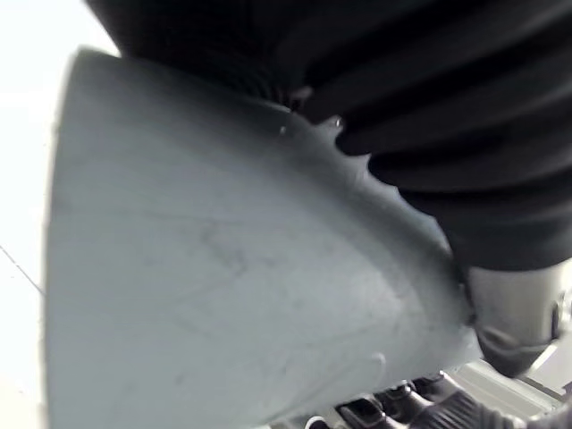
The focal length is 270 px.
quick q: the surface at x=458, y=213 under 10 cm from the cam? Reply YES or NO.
YES
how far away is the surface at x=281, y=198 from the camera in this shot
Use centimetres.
6.7 cm
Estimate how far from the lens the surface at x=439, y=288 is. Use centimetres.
9.0 cm
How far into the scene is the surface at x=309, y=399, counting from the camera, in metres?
0.075 m
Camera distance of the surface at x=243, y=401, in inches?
2.5 in
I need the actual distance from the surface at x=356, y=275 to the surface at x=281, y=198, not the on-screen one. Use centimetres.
3.0 cm
